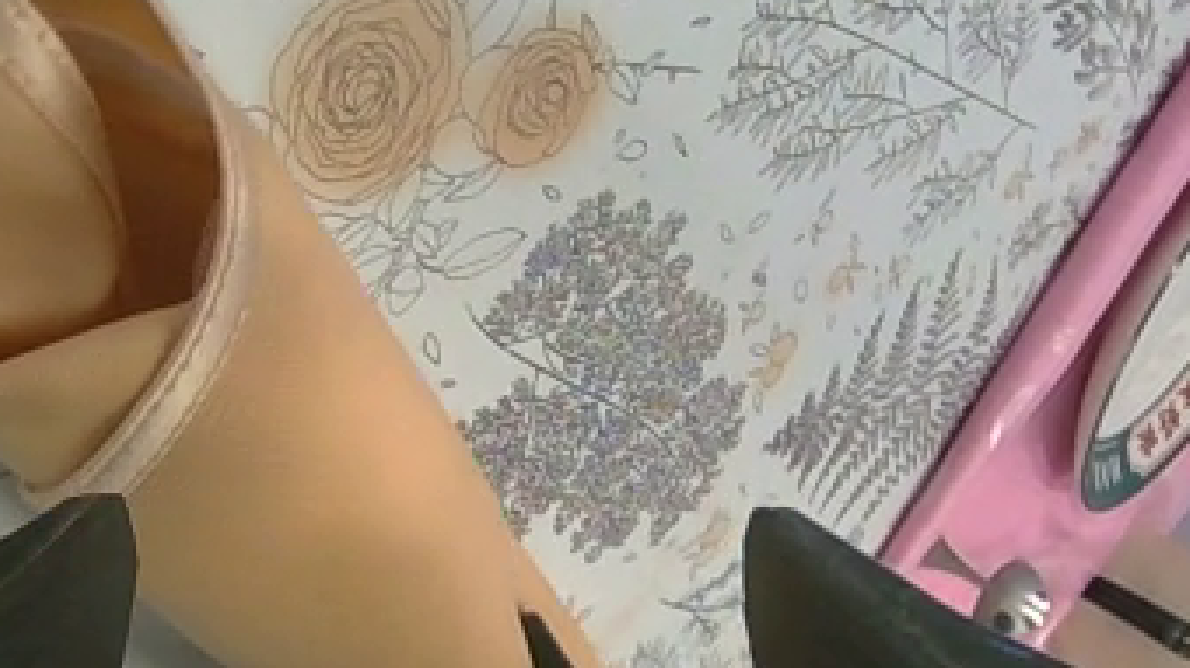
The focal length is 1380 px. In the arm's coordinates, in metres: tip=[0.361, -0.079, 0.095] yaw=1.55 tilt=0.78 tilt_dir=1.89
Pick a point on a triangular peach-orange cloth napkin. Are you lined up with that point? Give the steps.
Triangular peach-orange cloth napkin: pixel (117, 299)
Going straight down, the gripper lands at: (204, 359)
Error right in the image ~ -0.003 m
Error up in the image ~ 0.004 m
Image right, in the arm's axes = (cos(yaw), sin(yaw)) = (cos(1.55), sin(1.55)) = (0.021, 1.000)
Image up, in the arm's axes = (-sin(yaw), cos(yaw)) = (-1.000, 0.021)
Move = error right * image right + error up * image up = -0.003 * (0.021, 1.000) + 0.004 * (-1.000, 0.021) = (-0.004, -0.003) m
Target = tip + move = (0.361, -0.079) + (-0.004, -0.003) = (0.357, -0.082) m
Distance to move = sqrt((-0.004)**2 + (-0.003)**2) = 0.005 m
Lined up (within 0.02 m)? 0.005 < 0.02, so yes
